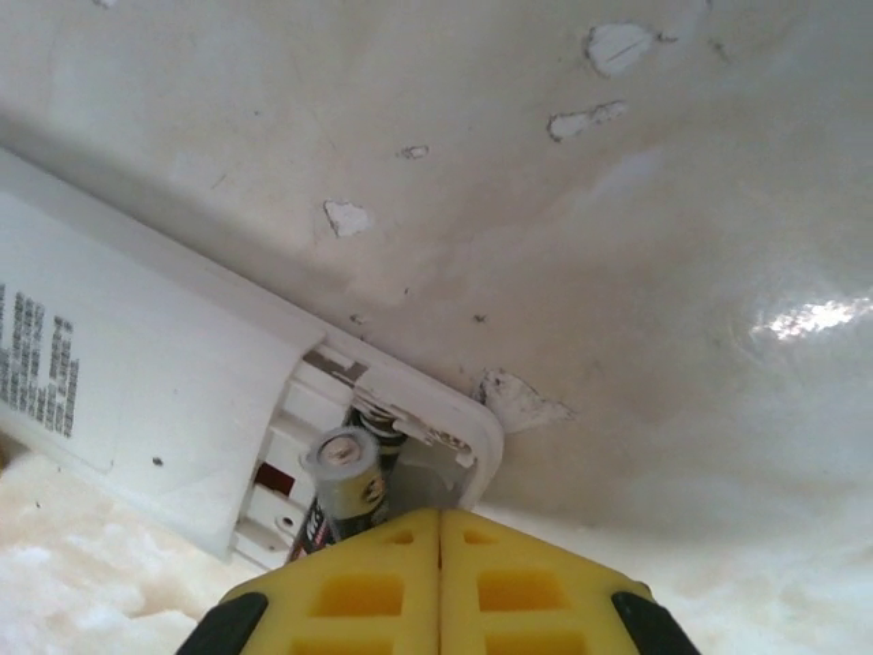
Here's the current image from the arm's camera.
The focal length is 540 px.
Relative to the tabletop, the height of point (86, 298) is 17 millimeters.
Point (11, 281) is 17 millimeters above the tabletop.
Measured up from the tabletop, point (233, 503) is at 17 millimeters.
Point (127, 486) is 17 millimeters above the tabletop.
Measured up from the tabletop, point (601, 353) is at 0 millimeters.
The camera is 84 millimeters above the tabletop.
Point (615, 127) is 0 millimeters above the tabletop.
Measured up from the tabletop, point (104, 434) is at 17 millimeters.
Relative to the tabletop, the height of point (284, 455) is 15 millimeters.
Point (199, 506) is 17 millimeters above the tabletop.
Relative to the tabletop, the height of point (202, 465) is 17 millimeters.
